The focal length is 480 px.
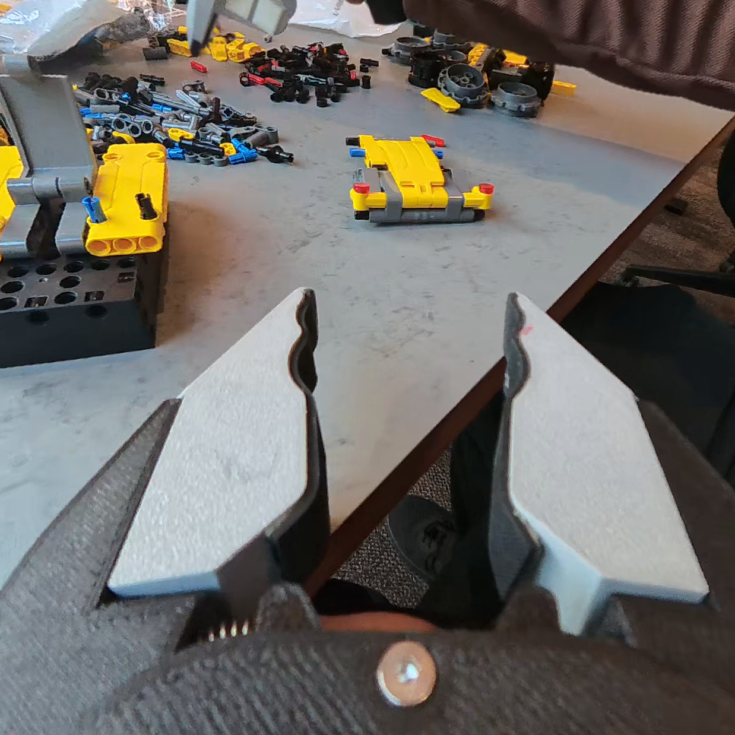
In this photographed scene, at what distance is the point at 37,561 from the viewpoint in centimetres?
7.1

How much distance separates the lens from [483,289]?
21.2 centimetres

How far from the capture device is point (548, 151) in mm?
311

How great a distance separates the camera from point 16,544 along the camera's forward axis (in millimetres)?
137

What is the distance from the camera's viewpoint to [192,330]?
0.619ft

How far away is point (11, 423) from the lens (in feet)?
0.53

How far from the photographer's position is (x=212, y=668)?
54 millimetres

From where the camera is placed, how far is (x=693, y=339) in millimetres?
301

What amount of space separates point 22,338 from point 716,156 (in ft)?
8.17

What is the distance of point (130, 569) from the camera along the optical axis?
0.224 feet

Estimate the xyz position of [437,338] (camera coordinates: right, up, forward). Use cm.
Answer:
(3.0, 1.3, 19.1)

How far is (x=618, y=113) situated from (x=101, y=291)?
401 mm

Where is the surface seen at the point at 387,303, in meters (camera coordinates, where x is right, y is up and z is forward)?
(0.010, 0.028, 0.203)

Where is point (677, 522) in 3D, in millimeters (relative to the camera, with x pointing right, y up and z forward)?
(45, -22, 66)

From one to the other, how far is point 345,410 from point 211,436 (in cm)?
8.2

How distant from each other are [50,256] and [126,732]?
17.3cm
